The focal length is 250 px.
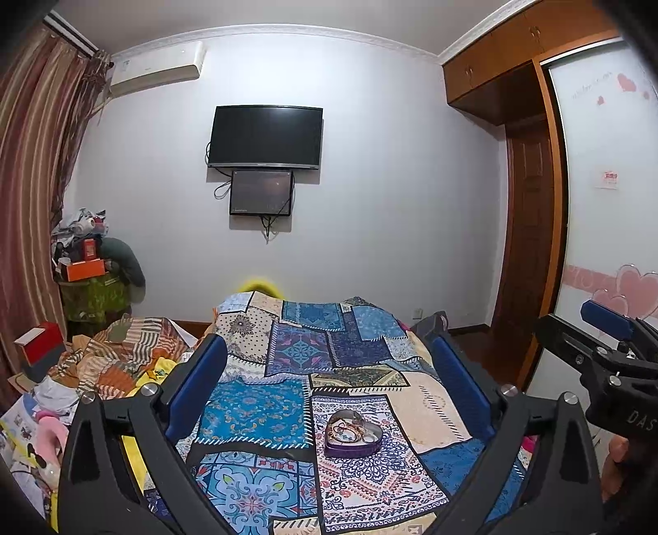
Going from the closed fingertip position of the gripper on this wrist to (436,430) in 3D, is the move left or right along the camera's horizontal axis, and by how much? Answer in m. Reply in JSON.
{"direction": "right", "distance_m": 0.205}

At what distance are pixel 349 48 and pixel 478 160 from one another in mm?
1420

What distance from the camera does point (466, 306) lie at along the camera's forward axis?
6.635 ft

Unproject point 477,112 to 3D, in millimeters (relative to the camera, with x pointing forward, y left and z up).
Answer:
(1627, -1282, 1327)

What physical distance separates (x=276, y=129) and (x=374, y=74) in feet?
2.957

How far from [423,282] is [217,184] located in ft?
5.438

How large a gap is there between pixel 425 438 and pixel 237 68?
216.6cm

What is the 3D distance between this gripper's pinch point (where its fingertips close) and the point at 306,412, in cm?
39.3

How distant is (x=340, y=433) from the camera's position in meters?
0.360

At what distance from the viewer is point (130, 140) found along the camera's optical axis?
127.1cm

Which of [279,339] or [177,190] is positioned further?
[177,190]

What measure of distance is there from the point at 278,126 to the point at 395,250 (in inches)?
46.28

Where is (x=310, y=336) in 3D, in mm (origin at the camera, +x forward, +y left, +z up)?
(844, 66, -246)

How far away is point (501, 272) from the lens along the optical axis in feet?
6.286

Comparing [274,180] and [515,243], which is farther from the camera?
[515,243]

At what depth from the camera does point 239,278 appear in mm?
1618

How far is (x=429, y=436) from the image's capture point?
0.366m

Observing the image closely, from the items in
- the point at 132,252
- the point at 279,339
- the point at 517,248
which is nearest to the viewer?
the point at 279,339

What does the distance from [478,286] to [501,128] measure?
1.541m

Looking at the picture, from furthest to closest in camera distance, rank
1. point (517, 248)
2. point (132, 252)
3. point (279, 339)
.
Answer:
1. point (517, 248)
2. point (132, 252)
3. point (279, 339)

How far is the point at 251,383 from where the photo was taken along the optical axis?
57.6cm

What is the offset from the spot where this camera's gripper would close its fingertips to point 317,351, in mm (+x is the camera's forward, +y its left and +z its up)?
(646, 39, -240)

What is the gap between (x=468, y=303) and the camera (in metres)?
2.019

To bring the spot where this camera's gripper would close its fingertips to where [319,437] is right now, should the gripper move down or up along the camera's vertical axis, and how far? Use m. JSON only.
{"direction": "down", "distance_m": 0.272}

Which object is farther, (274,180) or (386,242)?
(386,242)

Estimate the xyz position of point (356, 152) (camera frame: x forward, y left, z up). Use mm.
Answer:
(1606, -181, 773)

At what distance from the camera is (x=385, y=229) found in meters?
1.741
